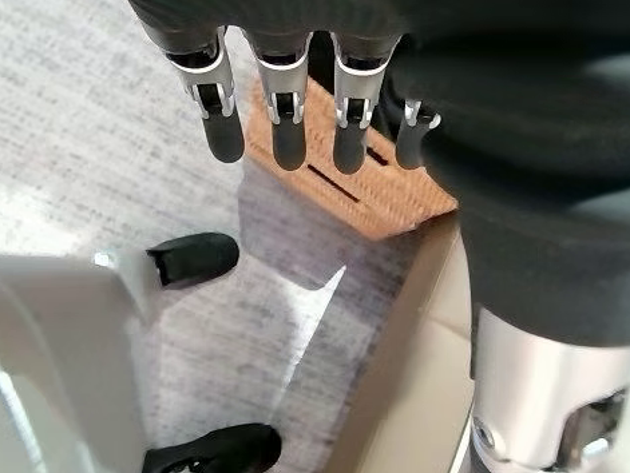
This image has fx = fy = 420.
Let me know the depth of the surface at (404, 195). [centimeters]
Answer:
50.1 centimeters
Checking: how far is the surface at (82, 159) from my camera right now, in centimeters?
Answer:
55.4 centimeters
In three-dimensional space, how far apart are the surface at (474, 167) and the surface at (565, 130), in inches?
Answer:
0.5 inches
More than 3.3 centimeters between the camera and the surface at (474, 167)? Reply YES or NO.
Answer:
YES
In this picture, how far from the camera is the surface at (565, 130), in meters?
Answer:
0.049 meters
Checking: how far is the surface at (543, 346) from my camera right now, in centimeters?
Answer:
6.3 centimeters
